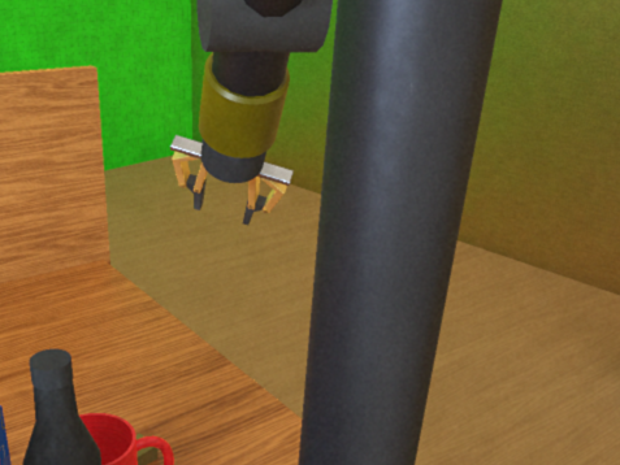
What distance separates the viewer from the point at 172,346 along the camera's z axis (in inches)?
38.35

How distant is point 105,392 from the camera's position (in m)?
0.86

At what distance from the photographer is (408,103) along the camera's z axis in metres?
0.26

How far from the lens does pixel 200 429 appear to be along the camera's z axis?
0.81 m

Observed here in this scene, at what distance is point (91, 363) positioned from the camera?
922 mm

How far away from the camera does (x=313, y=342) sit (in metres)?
0.32

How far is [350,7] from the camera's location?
0.26 m

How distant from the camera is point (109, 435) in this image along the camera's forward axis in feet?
2.21
